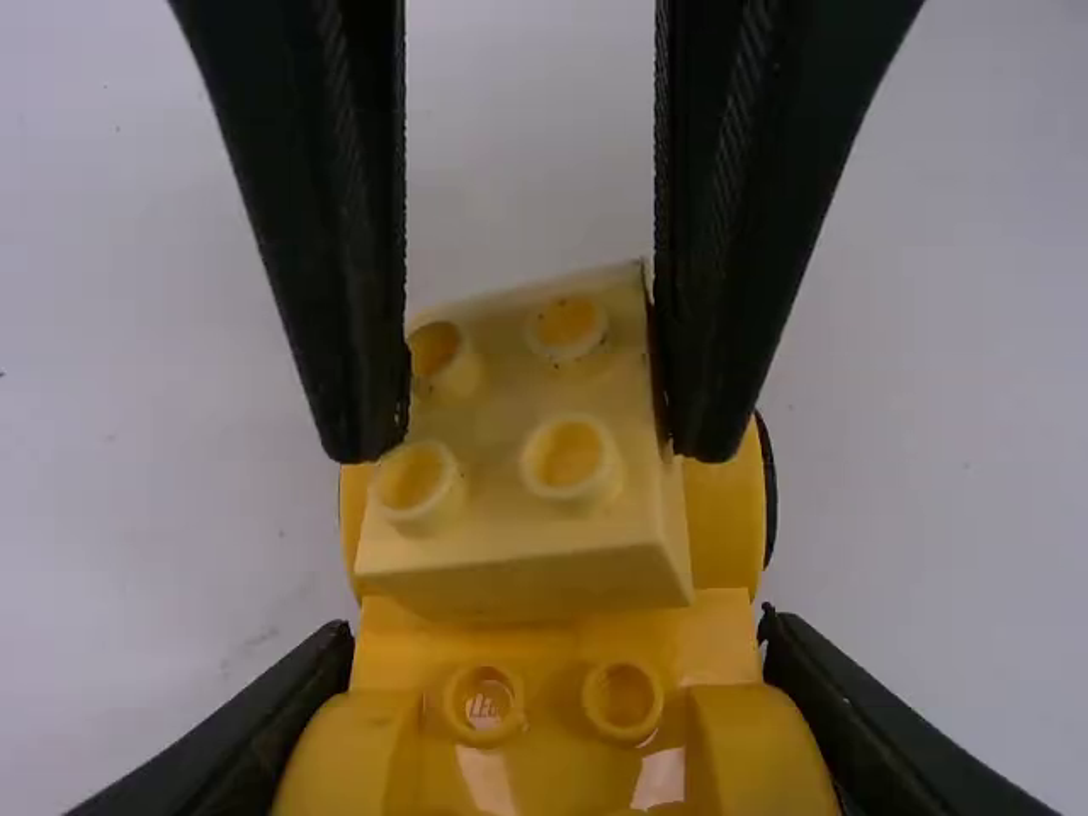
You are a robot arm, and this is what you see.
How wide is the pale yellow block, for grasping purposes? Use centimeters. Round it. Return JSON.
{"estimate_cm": 3}
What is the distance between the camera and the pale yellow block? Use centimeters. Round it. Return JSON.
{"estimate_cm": 7}
